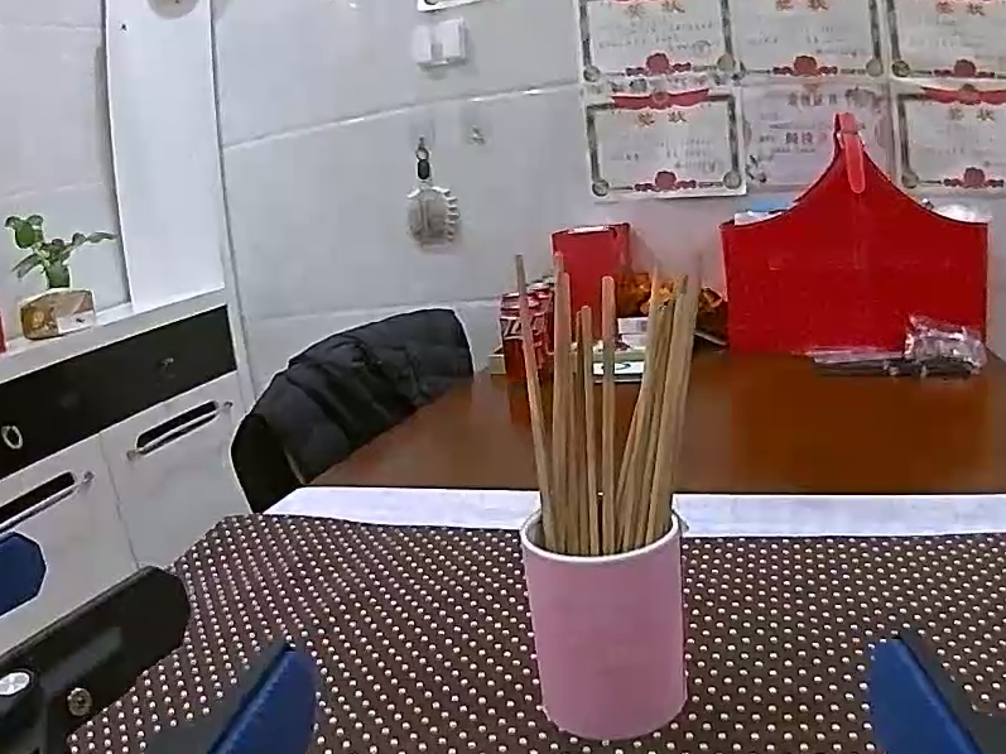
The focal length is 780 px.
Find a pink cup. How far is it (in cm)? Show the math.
Location: (605, 615)
Edge pixels: (534, 627), (683, 625)
Size in pixels = sqrt((683 - 534)**2 + (627 - 625)**2) = 149 px
True size ~ 7.4 cm
Distance = focal length * true size / size in pixels = 780 * 7.4 / 149 = 38.7 cm
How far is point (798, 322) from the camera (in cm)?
114.5
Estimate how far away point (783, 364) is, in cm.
109.9
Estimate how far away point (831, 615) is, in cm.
47.0
